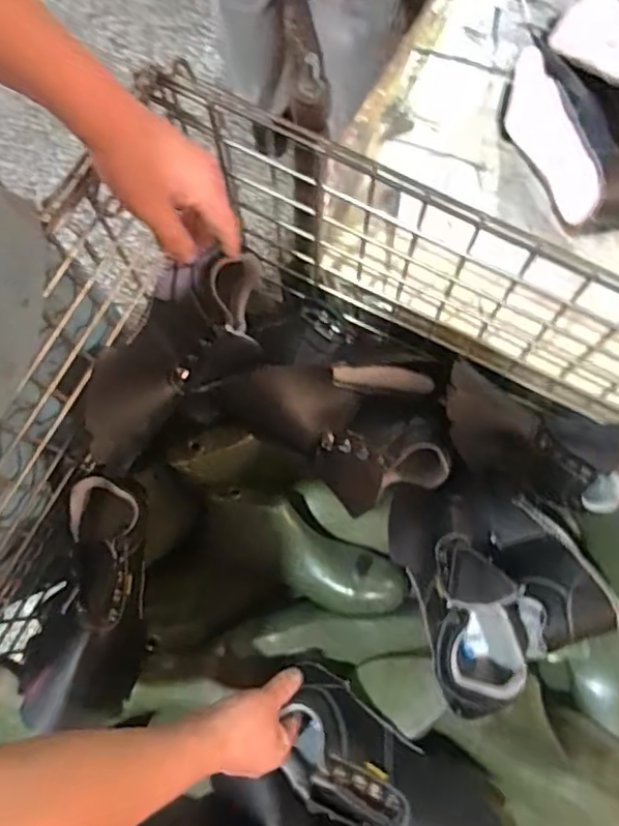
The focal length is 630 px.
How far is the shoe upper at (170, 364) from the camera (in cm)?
68.9
